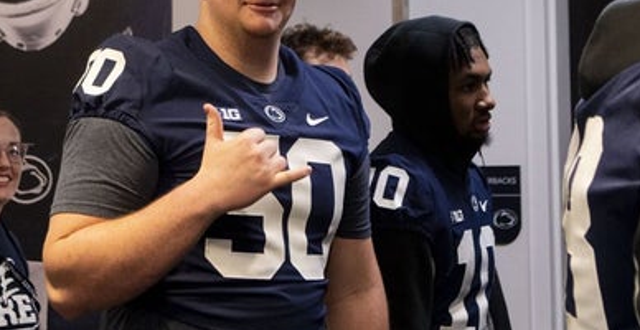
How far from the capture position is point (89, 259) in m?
1.39

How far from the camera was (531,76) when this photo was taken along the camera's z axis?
2.88m

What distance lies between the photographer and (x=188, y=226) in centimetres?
138

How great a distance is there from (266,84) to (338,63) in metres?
0.99

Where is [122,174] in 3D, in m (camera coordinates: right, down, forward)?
(-0.27, 0.01, 1.45)

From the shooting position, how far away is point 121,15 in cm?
308

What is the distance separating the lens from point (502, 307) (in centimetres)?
235

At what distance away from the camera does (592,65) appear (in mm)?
1350

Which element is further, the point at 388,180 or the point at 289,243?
the point at 388,180

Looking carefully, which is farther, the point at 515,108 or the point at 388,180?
the point at 515,108

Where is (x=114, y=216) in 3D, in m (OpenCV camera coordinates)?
(-0.28, 0.07, 1.43)

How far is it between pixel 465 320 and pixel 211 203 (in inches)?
36.6

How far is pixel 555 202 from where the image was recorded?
2.86m

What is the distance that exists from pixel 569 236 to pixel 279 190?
1.38 ft

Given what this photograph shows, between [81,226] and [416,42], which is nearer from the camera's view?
[81,226]

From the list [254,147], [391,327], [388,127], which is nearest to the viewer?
[254,147]

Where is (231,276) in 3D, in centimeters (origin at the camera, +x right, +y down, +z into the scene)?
(-13, 16, 149)

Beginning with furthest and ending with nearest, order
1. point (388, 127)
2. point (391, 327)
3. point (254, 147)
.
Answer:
point (388, 127), point (391, 327), point (254, 147)

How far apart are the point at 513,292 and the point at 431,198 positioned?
91 centimetres

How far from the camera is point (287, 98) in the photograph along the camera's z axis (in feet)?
5.38

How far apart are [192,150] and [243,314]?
243mm

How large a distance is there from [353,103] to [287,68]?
0.13 metres

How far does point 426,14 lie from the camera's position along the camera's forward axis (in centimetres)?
285
